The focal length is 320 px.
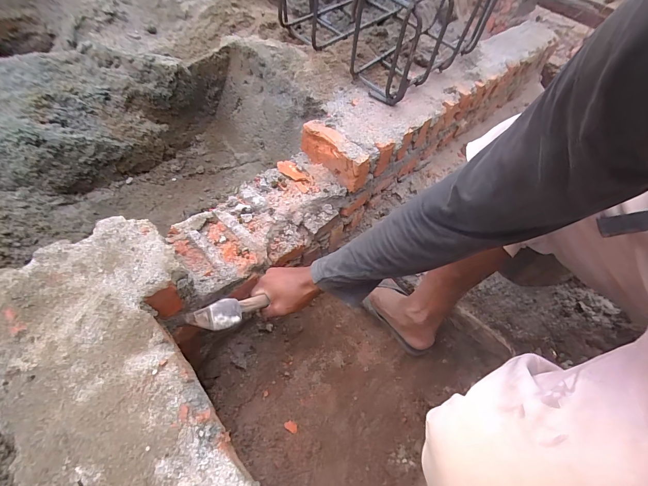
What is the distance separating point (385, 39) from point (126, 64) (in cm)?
62.7

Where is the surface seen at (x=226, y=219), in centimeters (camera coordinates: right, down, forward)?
(-17.1, -4.1, 56.0)

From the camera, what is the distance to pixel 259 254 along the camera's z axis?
0.546m

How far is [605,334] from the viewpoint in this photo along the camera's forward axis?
55.8 cm

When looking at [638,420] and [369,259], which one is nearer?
[638,420]

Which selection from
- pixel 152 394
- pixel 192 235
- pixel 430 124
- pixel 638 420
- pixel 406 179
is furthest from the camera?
pixel 406 179

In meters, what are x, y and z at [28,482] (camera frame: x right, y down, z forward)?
(-0.255, 0.206, 0.274)

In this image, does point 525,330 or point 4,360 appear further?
point 525,330

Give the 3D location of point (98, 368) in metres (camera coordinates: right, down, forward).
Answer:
(-0.239, 0.133, 0.336)

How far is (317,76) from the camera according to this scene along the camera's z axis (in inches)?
28.14

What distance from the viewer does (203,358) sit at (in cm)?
59.7

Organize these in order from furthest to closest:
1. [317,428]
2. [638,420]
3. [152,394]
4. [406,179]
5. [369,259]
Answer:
1. [406,179]
2. [317,428]
3. [369,259]
4. [152,394]
5. [638,420]

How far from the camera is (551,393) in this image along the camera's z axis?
0.266 m

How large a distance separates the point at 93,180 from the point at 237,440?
661 millimetres

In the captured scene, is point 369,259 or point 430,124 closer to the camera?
point 369,259

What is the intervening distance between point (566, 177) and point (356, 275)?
272 millimetres

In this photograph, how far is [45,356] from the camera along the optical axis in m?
0.336

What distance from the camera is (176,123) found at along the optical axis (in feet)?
2.784

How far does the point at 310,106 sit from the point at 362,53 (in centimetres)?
20.9

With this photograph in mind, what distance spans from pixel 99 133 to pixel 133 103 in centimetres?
11.5

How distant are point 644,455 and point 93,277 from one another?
54.2cm

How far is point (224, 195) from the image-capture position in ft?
2.737

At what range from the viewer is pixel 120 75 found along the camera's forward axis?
0.747m
